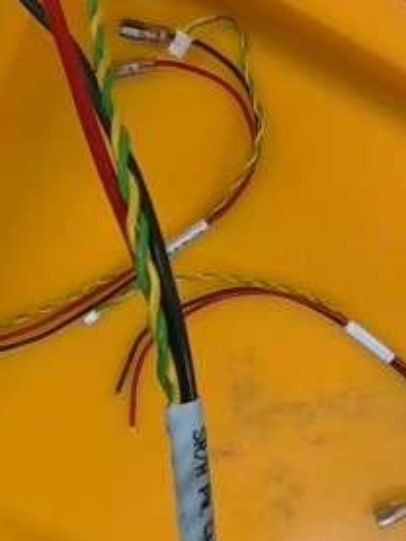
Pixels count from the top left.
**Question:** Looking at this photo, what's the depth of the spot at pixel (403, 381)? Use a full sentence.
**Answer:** The distance between the lens and the spot at pixel (403, 381) is 301 mm.

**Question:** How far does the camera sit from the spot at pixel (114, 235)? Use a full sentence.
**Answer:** The scene depth at the spot at pixel (114, 235) is 284 mm.

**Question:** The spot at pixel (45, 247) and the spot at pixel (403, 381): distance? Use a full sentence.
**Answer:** The real-world distance between the spot at pixel (45, 247) and the spot at pixel (403, 381) is approximately 146 mm.

